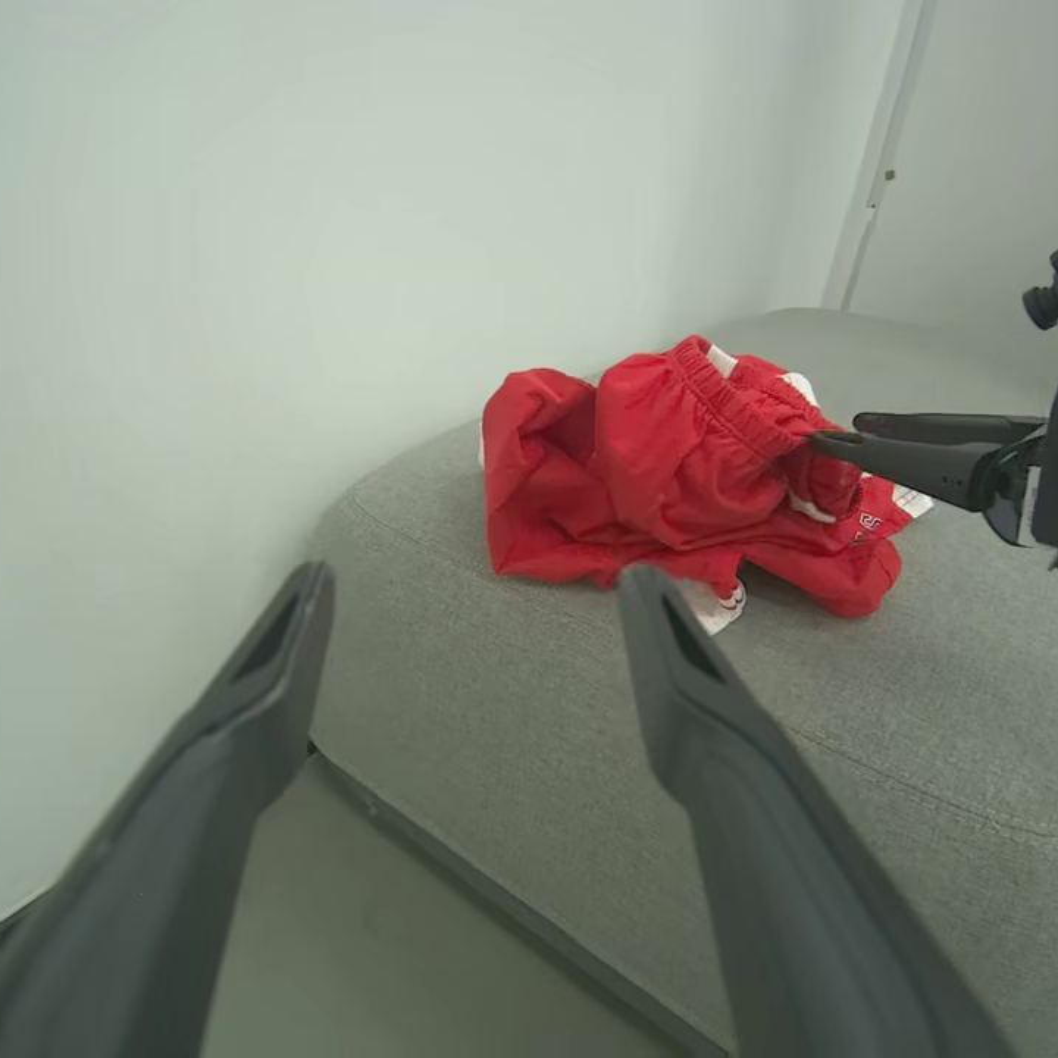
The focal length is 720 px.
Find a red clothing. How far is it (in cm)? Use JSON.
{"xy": [651, 465], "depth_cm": 35.5}
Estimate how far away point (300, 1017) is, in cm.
51.4
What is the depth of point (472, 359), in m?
0.695
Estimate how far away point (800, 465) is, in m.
0.361
